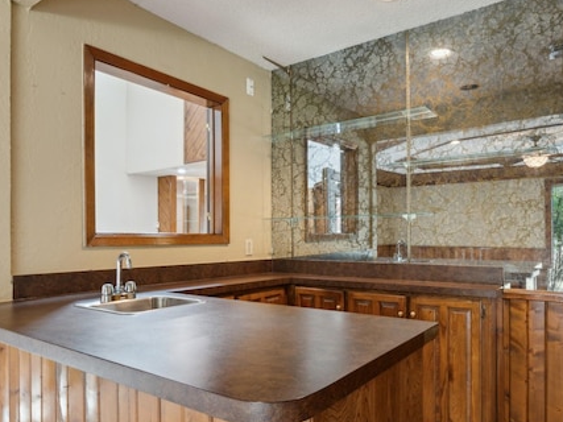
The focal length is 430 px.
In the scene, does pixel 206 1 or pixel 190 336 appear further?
pixel 206 1

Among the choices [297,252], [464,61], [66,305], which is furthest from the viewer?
[297,252]

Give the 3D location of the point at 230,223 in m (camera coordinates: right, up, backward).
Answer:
(-0.39, -0.10, -3.28)

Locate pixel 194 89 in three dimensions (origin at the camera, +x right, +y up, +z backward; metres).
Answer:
(-0.60, 0.84, -3.06)

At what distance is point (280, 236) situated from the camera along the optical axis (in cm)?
362

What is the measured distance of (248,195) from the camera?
3.45 meters

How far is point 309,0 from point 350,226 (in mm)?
1531

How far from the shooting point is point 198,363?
103cm

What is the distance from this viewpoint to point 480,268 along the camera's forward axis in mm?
2527

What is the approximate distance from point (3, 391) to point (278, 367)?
4.18ft

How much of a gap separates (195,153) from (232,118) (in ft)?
6.68

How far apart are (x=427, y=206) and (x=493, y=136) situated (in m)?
0.58

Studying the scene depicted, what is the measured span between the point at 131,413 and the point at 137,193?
5.98 m

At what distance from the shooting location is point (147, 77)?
277 centimetres

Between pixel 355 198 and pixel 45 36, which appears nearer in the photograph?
pixel 45 36

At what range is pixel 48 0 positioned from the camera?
230 centimetres

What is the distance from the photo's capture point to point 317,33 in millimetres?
3065

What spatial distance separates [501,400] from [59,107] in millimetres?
2868

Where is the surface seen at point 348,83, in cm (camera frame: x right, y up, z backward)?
(51, 95, -330)

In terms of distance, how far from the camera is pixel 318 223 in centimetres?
341

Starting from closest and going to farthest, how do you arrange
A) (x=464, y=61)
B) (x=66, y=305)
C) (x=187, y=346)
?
(x=187, y=346)
(x=66, y=305)
(x=464, y=61)

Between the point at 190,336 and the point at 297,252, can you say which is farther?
the point at 297,252

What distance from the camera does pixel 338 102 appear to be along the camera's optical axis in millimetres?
3341
